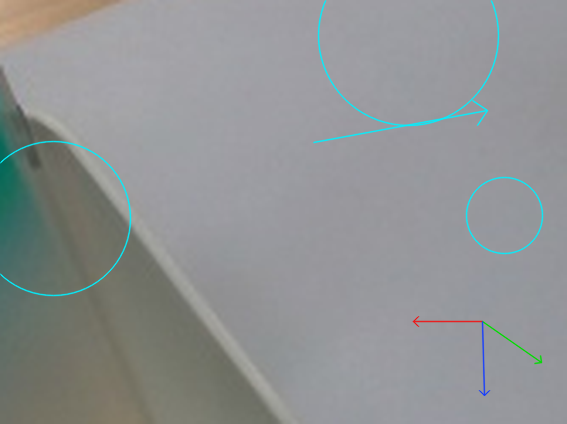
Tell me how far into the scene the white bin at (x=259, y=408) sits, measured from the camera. Approximately 14.2 centimetres.
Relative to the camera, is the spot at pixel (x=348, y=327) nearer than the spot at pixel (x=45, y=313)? No
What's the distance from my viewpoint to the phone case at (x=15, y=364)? The phone case at (x=15, y=364) sits about 19.3 centimetres away.
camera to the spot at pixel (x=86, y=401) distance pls About 20.8 centimetres.
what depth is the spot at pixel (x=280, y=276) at 26.8 centimetres, roughly.
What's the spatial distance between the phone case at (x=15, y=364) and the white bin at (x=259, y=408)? Estimated: 8.4 centimetres.
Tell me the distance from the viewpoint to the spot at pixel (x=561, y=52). 36.5 centimetres.
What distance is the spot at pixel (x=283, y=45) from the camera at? That's 34.6 centimetres.
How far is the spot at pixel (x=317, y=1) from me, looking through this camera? Roughly 36.8 centimetres.
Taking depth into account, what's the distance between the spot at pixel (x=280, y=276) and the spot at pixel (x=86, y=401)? Just about 8.8 centimetres.
